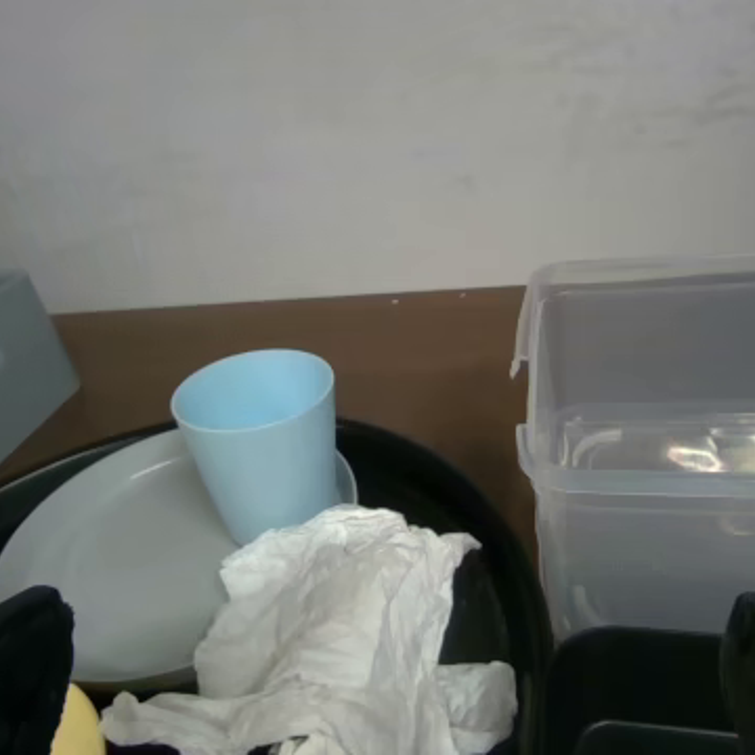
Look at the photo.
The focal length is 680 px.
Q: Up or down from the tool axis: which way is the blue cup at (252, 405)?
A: Down.
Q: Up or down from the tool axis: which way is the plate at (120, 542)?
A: Down.
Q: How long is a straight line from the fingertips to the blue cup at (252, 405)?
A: Approximately 26.2 cm.
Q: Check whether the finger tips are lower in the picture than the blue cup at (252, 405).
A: Yes.
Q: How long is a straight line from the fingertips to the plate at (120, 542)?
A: Approximately 32.4 cm.
